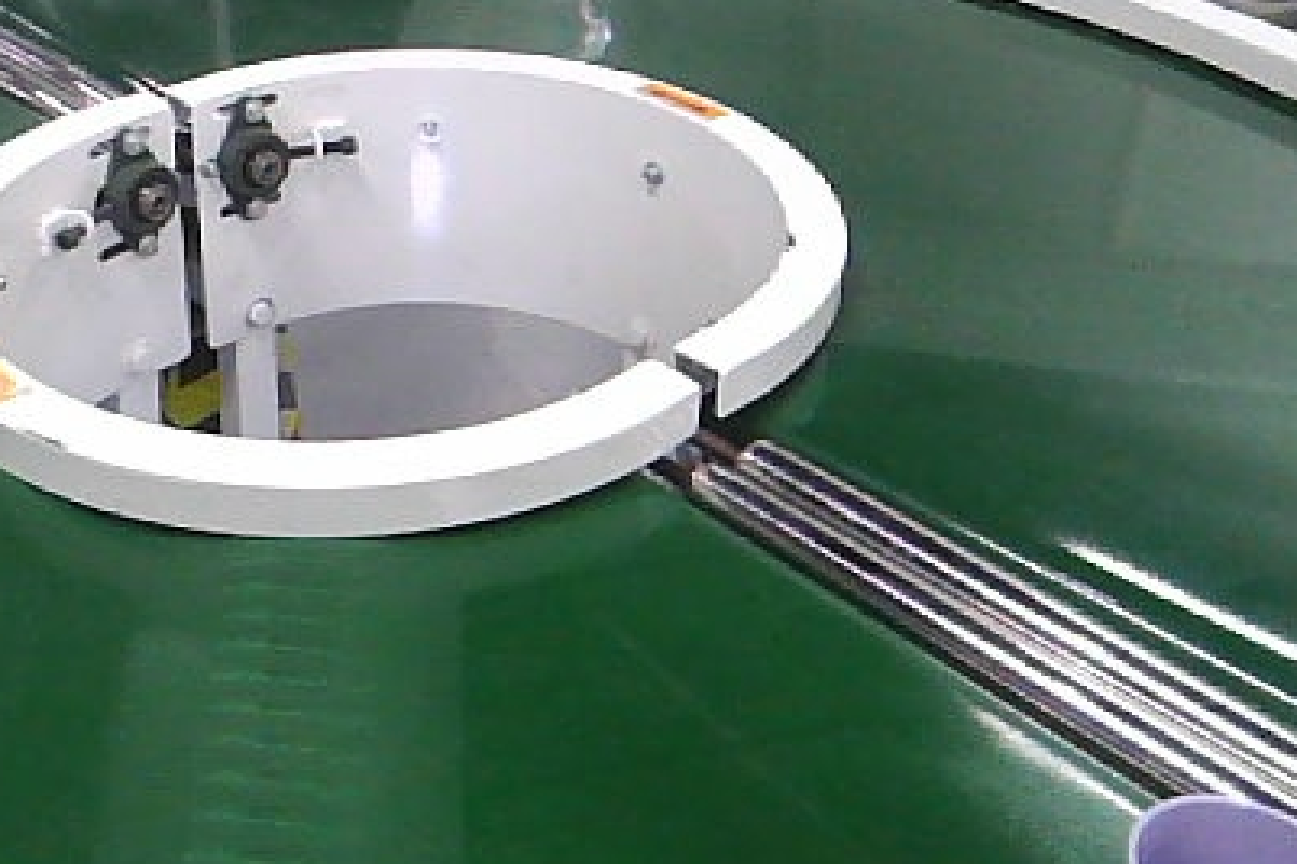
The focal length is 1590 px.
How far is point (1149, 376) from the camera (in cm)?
98.4
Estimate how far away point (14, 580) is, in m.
0.81
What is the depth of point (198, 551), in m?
0.82
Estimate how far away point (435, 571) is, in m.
0.81
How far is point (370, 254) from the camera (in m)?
1.41
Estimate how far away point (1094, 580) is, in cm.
81.0
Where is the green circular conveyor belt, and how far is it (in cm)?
(1101, 244), 115.6 cm
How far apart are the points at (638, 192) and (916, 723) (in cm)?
63.0
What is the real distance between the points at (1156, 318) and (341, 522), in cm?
58.3
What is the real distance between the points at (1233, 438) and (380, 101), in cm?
69.5
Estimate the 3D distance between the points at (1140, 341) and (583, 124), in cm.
46.4
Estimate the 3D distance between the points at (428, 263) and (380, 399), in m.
0.98
